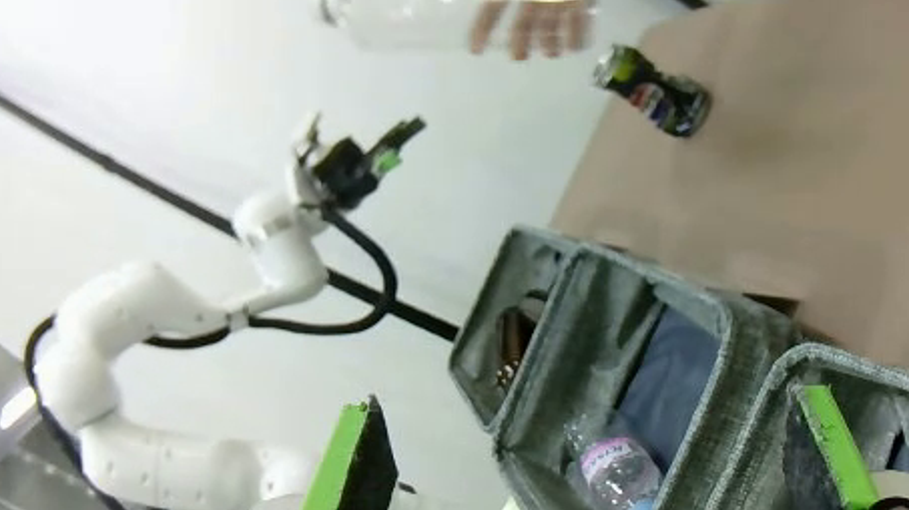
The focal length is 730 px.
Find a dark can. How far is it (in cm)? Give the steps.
Pixel: (655, 95)
Edges: (607, 59), (702, 122)
Span in pixels = sqrt((702 - 607)^2 + (122 - 59)^2) = 114 px
Physical span: about 12.9 cm
Depth = focal length * physical span / span in pixels = 730 * 12.9 / 114 = 82.6 cm
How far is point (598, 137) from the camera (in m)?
1.133
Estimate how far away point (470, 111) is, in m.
1.708
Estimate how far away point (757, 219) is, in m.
0.622
